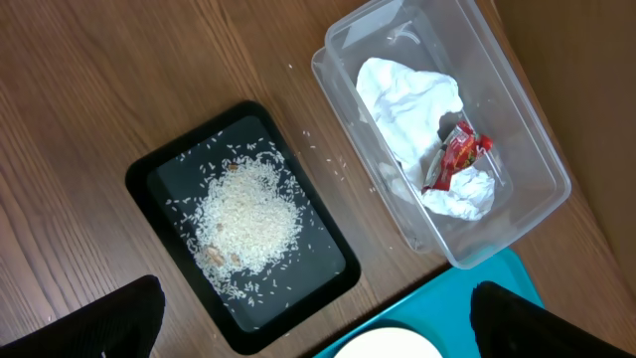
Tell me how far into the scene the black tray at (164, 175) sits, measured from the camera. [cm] 40.8 cm
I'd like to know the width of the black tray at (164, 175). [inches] 7.9 in
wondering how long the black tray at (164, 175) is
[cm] 28.9 cm
